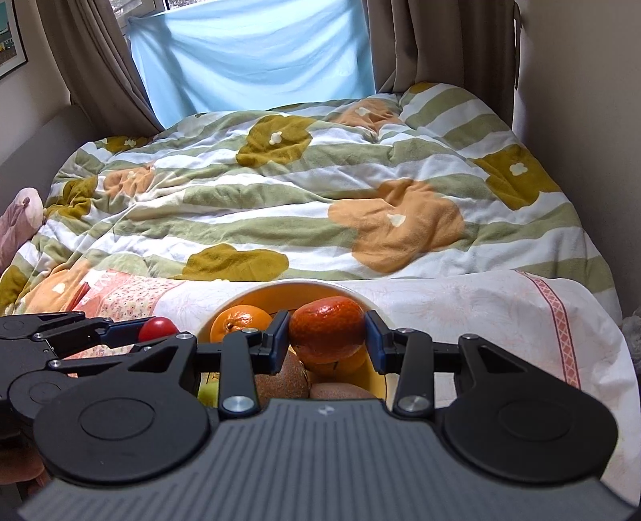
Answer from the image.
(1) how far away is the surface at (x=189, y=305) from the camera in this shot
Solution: 32.8 cm
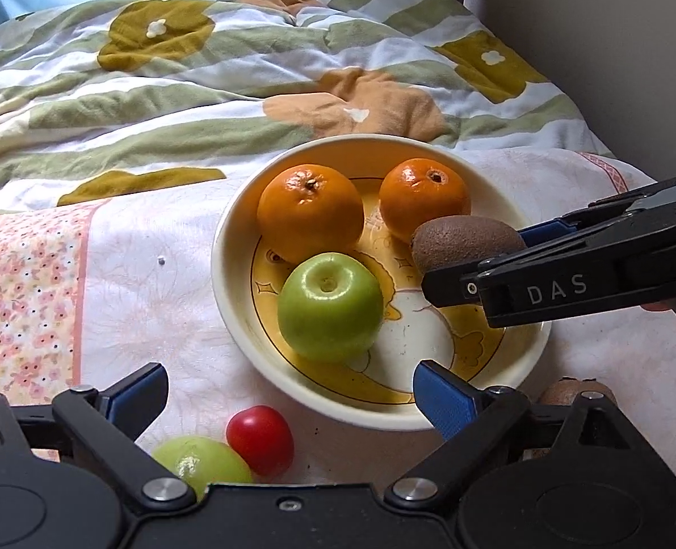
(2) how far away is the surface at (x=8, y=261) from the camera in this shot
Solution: 24.6 cm
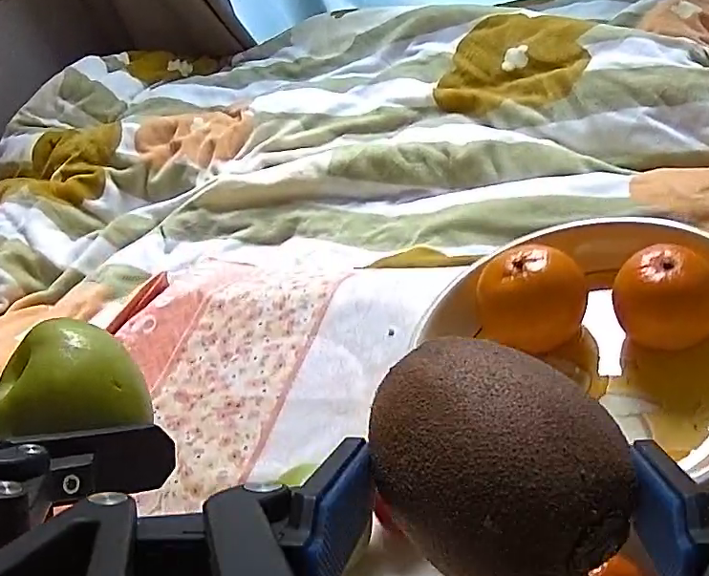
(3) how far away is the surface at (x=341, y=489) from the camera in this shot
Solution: 11.8 cm
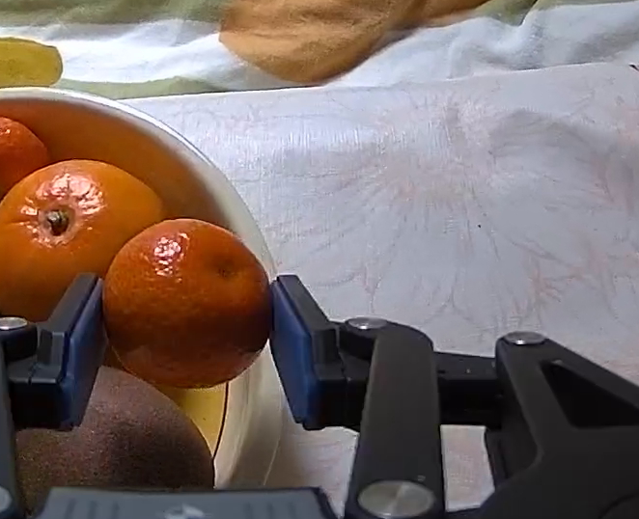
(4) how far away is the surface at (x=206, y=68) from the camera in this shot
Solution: 50.4 cm
